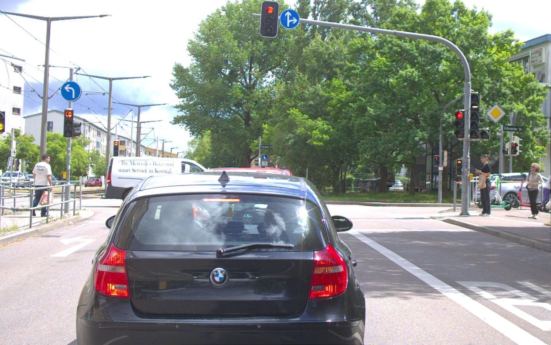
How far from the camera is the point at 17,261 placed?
1495cm

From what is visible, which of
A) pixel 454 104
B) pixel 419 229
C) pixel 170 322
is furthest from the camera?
pixel 454 104

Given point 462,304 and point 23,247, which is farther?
point 23,247

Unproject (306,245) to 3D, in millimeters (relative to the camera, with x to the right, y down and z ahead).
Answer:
(196, 447, 5828)

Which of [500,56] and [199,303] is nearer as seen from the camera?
[199,303]

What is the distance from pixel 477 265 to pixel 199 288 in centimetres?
1053

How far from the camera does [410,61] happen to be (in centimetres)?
6640

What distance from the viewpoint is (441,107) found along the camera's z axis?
55744 millimetres

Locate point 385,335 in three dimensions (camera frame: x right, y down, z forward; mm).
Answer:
(1000, 1470, 8780)

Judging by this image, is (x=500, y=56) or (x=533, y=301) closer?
(x=533, y=301)

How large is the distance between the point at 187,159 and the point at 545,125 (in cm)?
2724

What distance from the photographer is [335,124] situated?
6456 cm

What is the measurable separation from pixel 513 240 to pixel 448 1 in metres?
39.7

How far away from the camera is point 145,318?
17.6 ft

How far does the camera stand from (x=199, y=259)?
5.29 meters

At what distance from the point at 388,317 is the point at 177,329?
488 cm

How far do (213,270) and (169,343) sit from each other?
446 millimetres

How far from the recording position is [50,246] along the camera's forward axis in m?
17.6

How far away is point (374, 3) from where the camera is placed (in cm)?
7170

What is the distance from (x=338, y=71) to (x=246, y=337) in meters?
67.0

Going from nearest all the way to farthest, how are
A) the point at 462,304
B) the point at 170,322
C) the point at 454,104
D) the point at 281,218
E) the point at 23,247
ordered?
the point at 170,322, the point at 281,218, the point at 462,304, the point at 23,247, the point at 454,104

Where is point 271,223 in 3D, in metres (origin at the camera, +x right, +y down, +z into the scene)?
(-0.02, 0.37, 6.78)

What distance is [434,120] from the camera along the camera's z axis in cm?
6468
